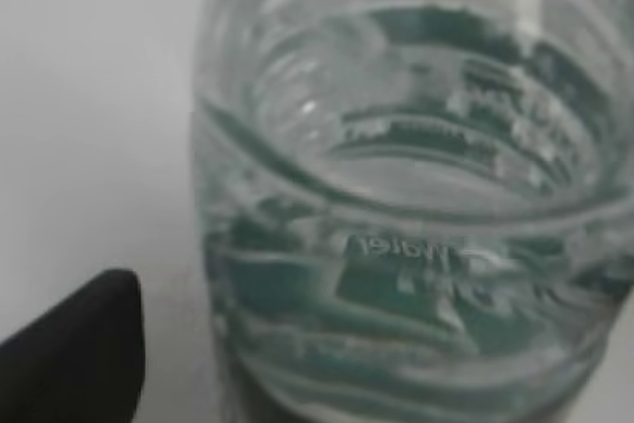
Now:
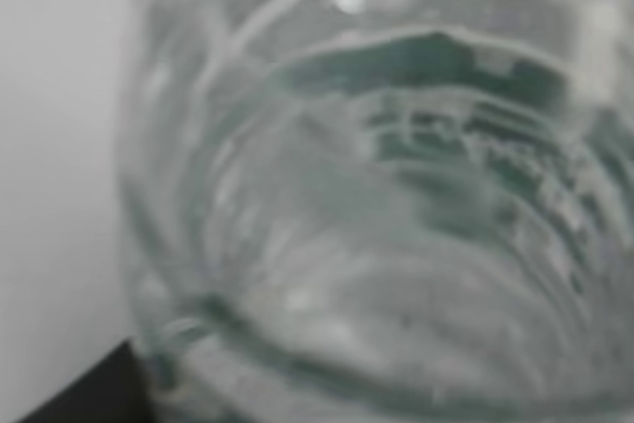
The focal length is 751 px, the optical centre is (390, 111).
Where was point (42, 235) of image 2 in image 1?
[80, 199]
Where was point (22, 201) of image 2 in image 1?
[60, 170]
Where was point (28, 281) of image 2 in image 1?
[71, 237]
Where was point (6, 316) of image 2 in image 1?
[54, 267]
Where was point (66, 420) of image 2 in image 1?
on the gripper
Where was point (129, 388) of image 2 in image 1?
on the gripper
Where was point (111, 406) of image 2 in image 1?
on the gripper
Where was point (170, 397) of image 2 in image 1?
on the gripper
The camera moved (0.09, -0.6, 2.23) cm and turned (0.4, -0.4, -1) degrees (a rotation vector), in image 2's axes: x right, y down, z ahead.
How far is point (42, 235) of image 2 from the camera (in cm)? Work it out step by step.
In image 1: (80, 199)
Lens distortion: small
With the camera's turn undone = (80, 199) rotated by (-0.4, 0.4, 1) degrees = (84, 199)
Shift in x = 84 - 42 = 42 px
Pixels from centre = 84 - 390 = -306 px
Depth = (focal length · move right - pixels from centre · move ahead) / shift = (751 · 0.09 - (-306) · 2.23) / 42 = (67.59 - (-682.38)) / 42 = 749.97 / 42 = 17.9 cm
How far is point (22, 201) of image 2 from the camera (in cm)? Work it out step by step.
In image 1: (60, 170)
Lens distortion: small
With the camera's turn undone = (60, 170) rotated by (-0.4, 0.4, 1) degrees = (65, 169)
Shift in x = 65 - 22 = 43 px
Pixels from centre = 65 - 390 = -325 px
Depth = (focal length · move right - pixels from centre · move ahead) / shift = (751 · 0.09 - (-325) · 2.23) / 43 = (67.59 - (-724.75)) / 43 = 792.34 / 43 = 18.4 cm
